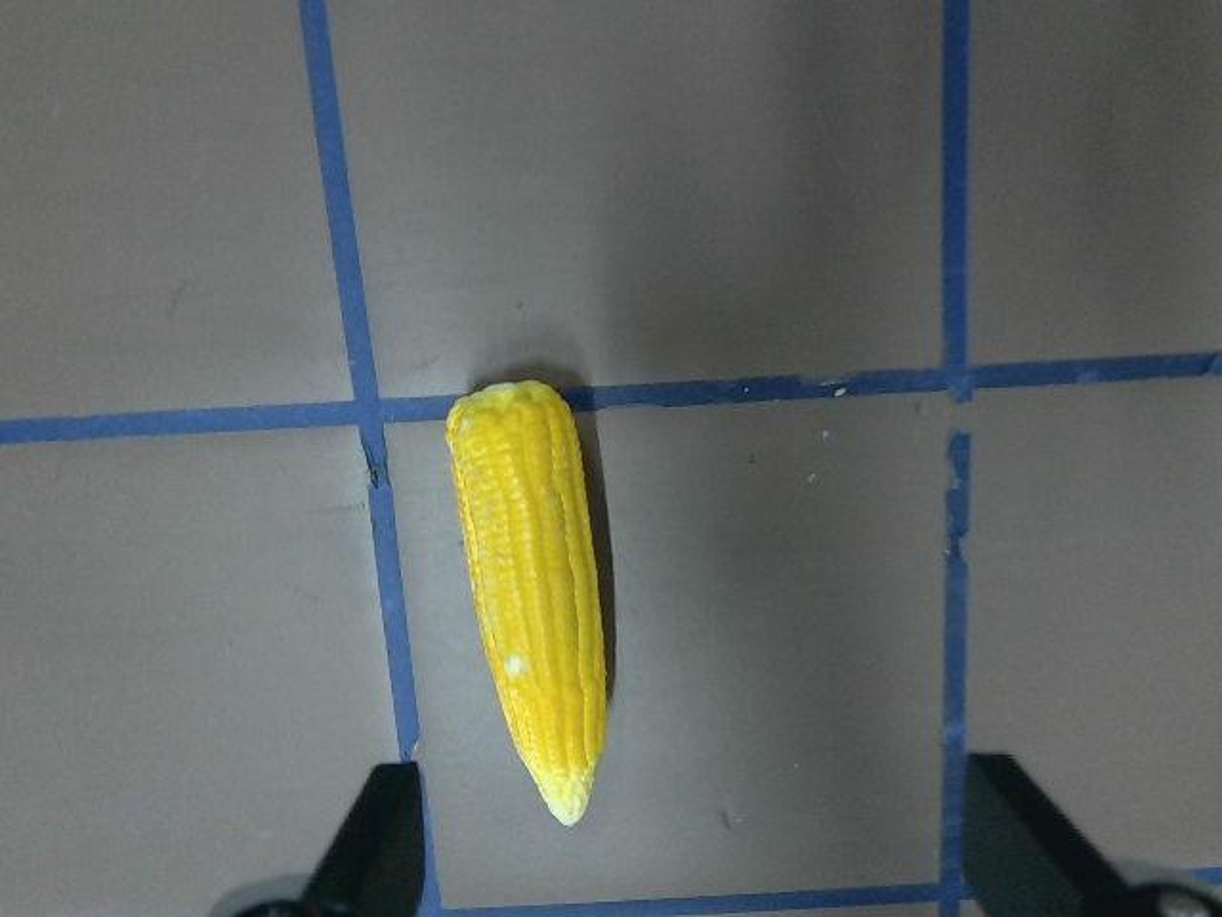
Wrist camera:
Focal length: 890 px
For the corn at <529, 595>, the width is 4.9 cm.
